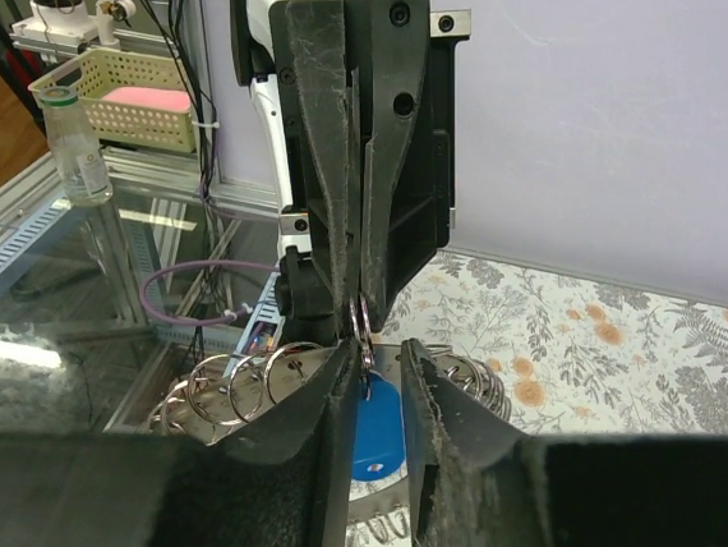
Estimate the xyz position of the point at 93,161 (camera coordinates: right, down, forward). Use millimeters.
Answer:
(-396, -164, 747)

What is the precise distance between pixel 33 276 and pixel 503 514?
0.788 m

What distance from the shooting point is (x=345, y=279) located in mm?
154

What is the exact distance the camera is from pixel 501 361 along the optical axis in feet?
2.112

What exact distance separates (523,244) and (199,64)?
579 mm

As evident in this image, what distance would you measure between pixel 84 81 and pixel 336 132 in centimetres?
105.5

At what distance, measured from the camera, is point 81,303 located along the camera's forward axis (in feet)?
2.135

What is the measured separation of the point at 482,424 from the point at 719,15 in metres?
0.728

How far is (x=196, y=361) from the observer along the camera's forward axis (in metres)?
0.601

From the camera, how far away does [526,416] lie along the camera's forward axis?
0.585 m

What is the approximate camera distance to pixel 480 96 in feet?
2.308

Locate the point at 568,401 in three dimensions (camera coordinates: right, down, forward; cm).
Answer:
(25.4, 15.9, 60.5)

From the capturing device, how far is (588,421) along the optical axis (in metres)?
0.587

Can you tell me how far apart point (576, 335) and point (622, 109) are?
31.9cm

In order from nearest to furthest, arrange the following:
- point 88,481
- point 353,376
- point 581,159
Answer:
point 88,481 → point 353,376 → point 581,159

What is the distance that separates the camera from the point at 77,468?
0.034 m

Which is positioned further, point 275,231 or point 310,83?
point 275,231

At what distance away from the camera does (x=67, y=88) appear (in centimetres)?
70.2

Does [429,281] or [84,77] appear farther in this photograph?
[84,77]

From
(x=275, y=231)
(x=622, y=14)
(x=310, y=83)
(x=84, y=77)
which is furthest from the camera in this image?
(x=84, y=77)

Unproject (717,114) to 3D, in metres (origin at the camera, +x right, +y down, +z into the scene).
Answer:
(0.475, -0.215, 0.653)

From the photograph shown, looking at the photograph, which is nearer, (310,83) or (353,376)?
(353,376)

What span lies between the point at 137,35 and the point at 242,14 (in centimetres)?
88.5
